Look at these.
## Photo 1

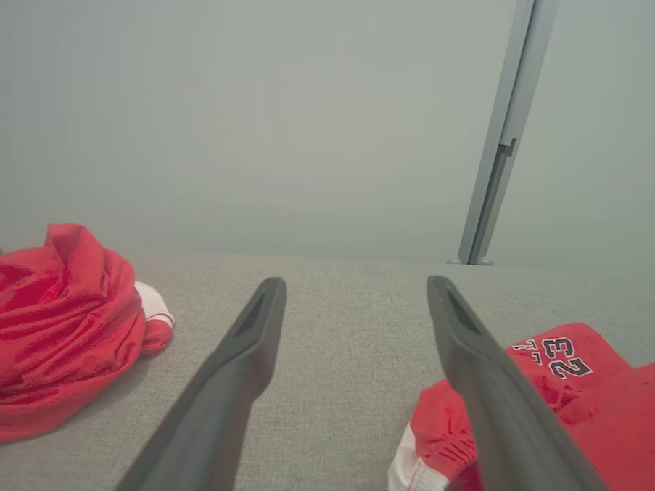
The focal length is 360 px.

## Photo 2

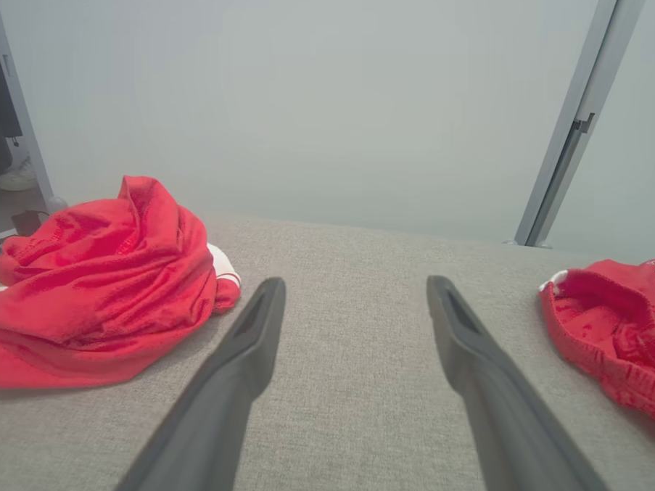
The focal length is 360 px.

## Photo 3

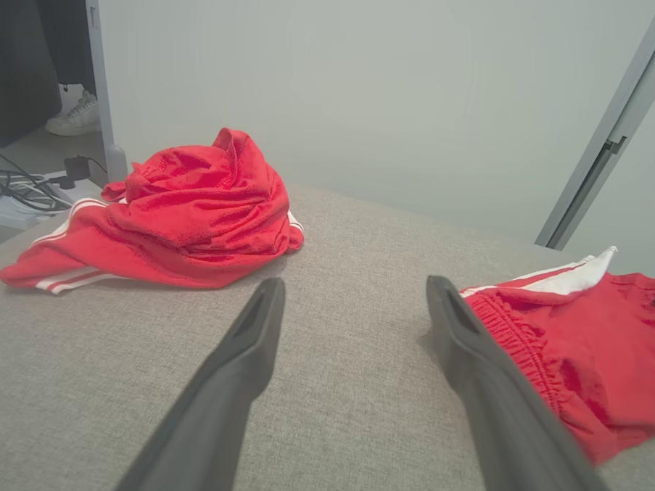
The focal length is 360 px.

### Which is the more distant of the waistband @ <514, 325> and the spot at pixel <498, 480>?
The waistband @ <514, 325>

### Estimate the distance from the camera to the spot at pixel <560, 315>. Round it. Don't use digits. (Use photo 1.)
Thirty-four centimetres

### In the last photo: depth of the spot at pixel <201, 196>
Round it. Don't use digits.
Twenty-seven centimetres

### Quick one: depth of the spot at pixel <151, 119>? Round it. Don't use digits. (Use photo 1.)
Sixty-one centimetres

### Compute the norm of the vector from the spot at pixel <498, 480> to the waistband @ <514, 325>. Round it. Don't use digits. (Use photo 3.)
Fifteen centimetres

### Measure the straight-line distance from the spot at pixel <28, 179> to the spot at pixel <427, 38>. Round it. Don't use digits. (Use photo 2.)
One hundred forty-seven centimetres

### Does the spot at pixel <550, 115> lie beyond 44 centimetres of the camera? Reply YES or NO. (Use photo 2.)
YES

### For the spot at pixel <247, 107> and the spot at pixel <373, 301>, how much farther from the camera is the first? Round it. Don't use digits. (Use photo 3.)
Forty-one centimetres

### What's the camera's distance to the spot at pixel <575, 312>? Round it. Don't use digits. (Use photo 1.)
Thirty-five centimetres

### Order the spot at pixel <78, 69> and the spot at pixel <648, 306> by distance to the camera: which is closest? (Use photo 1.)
The spot at pixel <648, 306>

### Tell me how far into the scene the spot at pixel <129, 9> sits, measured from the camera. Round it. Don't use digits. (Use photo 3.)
Sixty-four centimetres

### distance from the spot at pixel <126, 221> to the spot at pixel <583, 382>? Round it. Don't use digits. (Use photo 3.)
Twenty-nine centimetres

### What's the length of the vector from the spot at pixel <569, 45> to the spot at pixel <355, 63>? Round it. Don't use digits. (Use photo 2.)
Thirty-four centimetres

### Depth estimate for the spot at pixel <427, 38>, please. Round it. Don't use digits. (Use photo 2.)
Fifty-three centimetres

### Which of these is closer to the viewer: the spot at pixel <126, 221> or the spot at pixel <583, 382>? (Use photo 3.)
The spot at pixel <583, 382>

